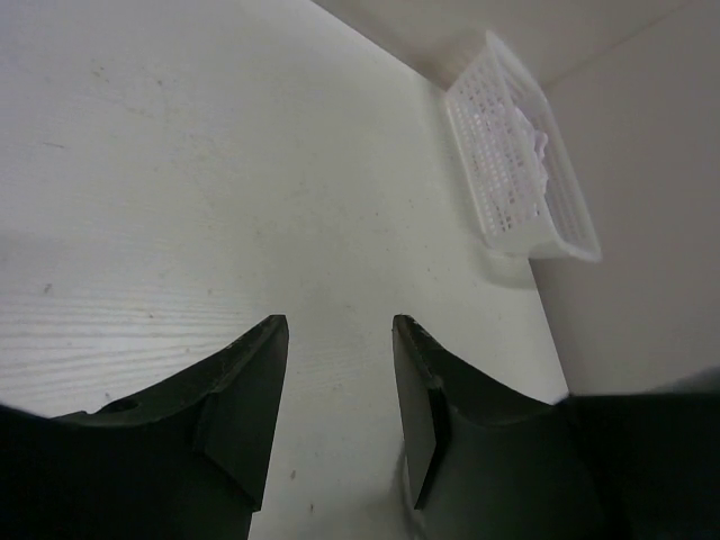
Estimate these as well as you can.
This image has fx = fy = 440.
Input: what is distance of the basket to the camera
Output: 60.2 centimeters
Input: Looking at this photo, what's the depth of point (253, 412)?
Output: 11.0 centimeters
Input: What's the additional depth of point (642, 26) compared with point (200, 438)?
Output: 62.3 centimeters
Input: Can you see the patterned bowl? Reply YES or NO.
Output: NO
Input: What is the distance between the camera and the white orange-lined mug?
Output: white orange-lined mug not found
